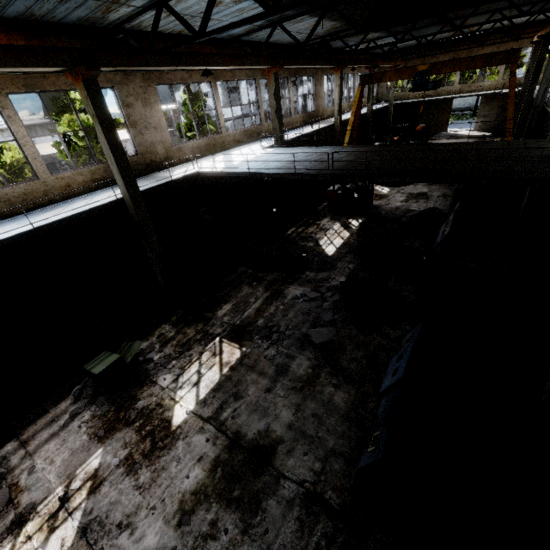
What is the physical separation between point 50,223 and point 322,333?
910cm

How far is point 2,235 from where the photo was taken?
7.97m

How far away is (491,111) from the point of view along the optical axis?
105 ft

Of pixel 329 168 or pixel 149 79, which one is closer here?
pixel 329 168

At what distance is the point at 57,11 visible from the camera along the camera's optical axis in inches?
342

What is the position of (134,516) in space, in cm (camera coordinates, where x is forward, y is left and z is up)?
(530, 271, -465)

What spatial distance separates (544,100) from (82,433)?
2619 centimetres

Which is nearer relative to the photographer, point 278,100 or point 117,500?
point 117,500

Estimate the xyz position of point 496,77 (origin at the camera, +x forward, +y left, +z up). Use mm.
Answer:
(41625, -33495, 29853)

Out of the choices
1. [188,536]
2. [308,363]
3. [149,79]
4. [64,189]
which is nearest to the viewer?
[188,536]

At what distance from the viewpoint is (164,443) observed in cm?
641

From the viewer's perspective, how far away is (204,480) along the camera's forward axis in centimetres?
566

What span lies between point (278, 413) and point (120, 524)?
3.62 m

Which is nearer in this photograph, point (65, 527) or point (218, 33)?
point (65, 527)

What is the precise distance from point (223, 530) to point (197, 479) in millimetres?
1086

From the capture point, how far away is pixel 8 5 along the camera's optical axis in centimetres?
781

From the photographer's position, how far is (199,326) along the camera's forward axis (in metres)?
9.67

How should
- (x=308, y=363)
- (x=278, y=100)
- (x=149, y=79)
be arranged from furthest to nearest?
(x=278, y=100) > (x=149, y=79) > (x=308, y=363)

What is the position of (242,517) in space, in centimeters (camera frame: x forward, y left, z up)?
(507, 59, -448)

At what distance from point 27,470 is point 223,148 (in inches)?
640

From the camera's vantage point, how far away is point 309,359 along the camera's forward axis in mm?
7898

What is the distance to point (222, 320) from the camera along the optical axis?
387 inches

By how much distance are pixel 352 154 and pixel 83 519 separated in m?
13.4
